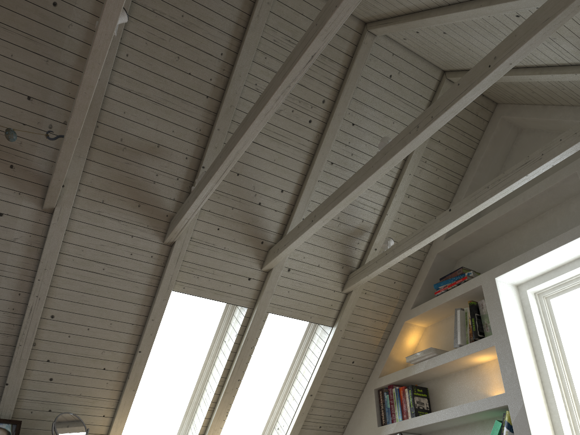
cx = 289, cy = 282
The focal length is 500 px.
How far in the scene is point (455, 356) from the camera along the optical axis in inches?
119

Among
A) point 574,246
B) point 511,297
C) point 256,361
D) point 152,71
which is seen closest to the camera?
point 152,71

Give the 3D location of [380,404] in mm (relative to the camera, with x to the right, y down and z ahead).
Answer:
(640, 858, 3506)

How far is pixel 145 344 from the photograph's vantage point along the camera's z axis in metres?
2.82

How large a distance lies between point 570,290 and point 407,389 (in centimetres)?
116

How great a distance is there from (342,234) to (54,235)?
1627 mm

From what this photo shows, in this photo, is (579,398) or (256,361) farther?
(256,361)

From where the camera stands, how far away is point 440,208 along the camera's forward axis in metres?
3.32

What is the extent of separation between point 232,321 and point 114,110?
1.43 meters

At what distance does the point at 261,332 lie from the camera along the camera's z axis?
344 cm

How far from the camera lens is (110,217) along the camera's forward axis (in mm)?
2538

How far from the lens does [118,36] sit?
7.29ft

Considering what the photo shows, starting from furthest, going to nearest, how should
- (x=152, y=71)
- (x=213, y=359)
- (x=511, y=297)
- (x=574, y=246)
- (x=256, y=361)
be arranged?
(x=256, y=361) > (x=213, y=359) > (x=511, y=297) > (x=574, y=246) > (x=152, y=71)

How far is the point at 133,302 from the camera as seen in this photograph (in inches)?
108

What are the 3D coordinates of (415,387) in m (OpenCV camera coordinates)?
(0.84, 0.70, 3.32)

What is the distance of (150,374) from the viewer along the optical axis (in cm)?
323

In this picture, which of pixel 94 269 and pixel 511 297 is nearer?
pixel 94 269

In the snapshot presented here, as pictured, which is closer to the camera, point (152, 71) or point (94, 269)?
point (152, 71)

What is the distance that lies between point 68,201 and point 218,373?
139 centimetres

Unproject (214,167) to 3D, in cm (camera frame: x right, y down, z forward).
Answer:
(-33, -51, 220)

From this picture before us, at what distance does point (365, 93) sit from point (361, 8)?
1.46ft

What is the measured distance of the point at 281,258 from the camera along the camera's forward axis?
9.35 feet

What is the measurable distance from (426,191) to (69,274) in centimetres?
219
